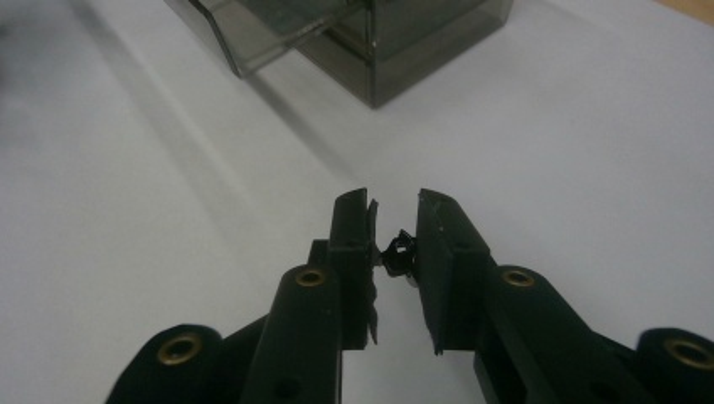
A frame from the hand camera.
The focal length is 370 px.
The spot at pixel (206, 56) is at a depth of 27 cm.
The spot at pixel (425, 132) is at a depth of 23 cm.
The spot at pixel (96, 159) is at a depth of 23 cm.
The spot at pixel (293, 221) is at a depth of 20 cm.
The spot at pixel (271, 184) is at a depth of 21 cm.
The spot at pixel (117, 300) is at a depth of 18 cm.
